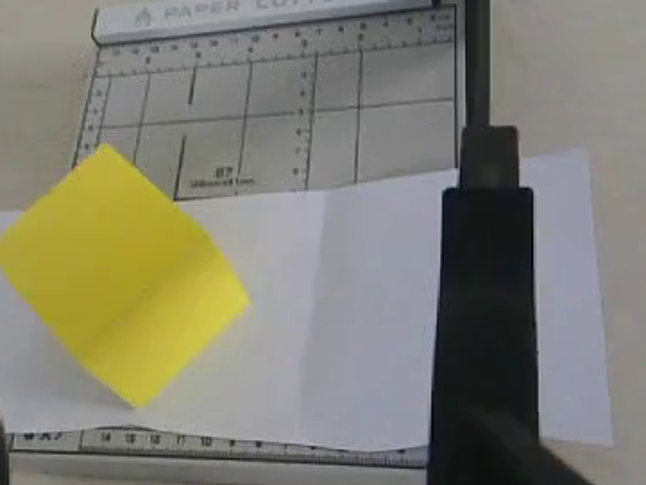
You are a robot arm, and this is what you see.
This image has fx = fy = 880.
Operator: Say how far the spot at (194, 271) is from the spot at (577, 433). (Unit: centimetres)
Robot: In the real scene, the spot at (194, 271) and the spot at (577, 433) are separated by 14.5 cm, point to point.
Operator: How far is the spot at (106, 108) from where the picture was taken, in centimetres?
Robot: The image puts the spot at (106, 108) at a depth of 40.6 cm.
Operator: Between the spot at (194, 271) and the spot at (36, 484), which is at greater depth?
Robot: Of the spot at (194, 271) and the spot at (36, 484), the one sitting further away is the spot at (36, 484).
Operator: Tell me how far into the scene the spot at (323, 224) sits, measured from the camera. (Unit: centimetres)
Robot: The z-distance from the camera to the spot at (323, 224) is 35.2 cm.
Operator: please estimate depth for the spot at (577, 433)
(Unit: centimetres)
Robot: The spot at (577, 433) appears at a camera distance of 32.3 cm.
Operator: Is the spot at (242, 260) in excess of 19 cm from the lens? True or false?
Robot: True
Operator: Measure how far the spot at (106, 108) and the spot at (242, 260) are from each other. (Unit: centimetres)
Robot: As the crow flies, the spot at (106, 108) to the spot at (242, 260) is 11.2 cm.
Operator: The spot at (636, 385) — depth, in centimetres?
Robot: From the lens, the spot at (636, 385) is about 33.9 cm away.
